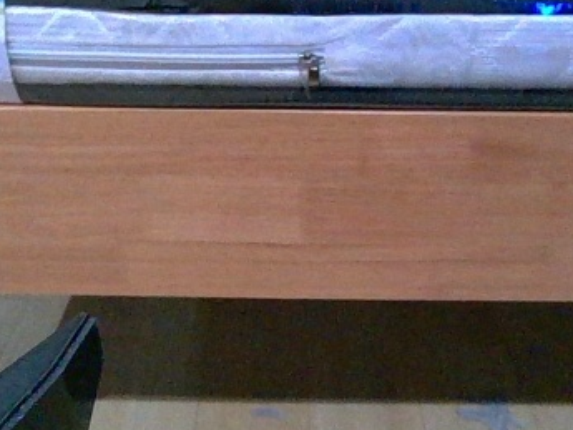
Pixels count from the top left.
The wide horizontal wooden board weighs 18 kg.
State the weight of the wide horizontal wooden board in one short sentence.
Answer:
The wide horizontal wooden board weighs 18 kg.
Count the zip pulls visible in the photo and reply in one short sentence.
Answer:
There is one zip pull visible.
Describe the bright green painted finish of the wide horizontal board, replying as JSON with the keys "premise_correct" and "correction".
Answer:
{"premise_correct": false, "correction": "The board isn't painted green; it has an orange-brown wood-grain finish."}
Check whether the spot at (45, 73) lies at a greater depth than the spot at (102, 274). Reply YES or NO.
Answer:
NO
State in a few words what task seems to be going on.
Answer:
Unclear; no task is evident.
